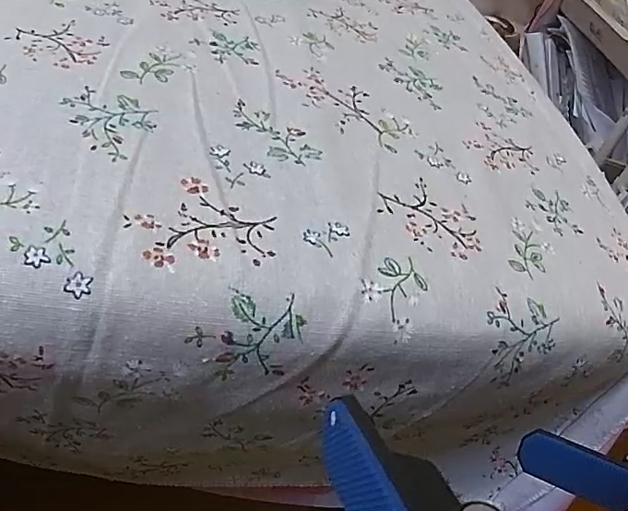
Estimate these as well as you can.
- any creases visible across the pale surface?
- yes, several
- Can you tell me whether pixel (475, 169) or the flowered tablecloth @ (154, 154) is closer to the camera?
- The flowered tablecloth @ (154, 154).
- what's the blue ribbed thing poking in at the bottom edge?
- It looks like one of the gripper's fingers.
- Estimate depth: pixel (504, 147). No need to be exact.
- Around 34 cm.
- How far away from the viewer does pixel (425, 300) sit? No need to be exact.
- Around 23 cm.
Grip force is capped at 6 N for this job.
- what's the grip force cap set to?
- 6 N
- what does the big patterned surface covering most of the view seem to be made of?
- woven fabric
- Quick one: depth of pixel (45, 369)? No need to be exact.
- Around 18 cm.
